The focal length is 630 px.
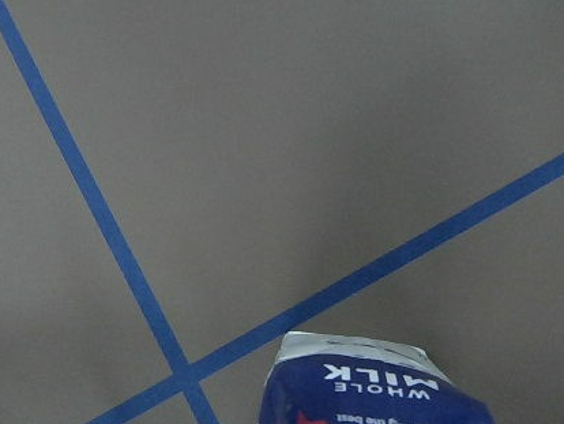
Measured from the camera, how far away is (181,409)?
34.3 centimetres

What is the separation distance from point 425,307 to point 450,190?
0.209 ft

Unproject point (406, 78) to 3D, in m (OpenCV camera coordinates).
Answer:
(0.069, -0.074, 0.353)

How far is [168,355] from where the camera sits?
0.346 m

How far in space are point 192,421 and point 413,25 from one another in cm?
24.8

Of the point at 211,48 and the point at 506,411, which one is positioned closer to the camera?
the point at 506,411

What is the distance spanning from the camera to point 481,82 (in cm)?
35.1

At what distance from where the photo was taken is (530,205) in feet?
1.131

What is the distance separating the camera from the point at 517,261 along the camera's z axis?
1.123ft

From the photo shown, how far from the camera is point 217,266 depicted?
349mm

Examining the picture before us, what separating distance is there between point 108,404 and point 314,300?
0.124 meters

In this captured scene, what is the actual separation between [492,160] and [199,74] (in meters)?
0.169

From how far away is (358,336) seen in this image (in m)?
0.342

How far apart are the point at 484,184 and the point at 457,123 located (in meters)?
0.036

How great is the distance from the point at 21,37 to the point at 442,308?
286 millimetres

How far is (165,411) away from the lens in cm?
34.3

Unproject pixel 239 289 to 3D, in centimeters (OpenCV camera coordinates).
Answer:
(-2.3, 4.2, 34.7)

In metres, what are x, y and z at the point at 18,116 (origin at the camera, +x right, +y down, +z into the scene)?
(-0.155, -0.056, 0.361)

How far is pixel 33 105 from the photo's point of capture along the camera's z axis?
0.361 metres
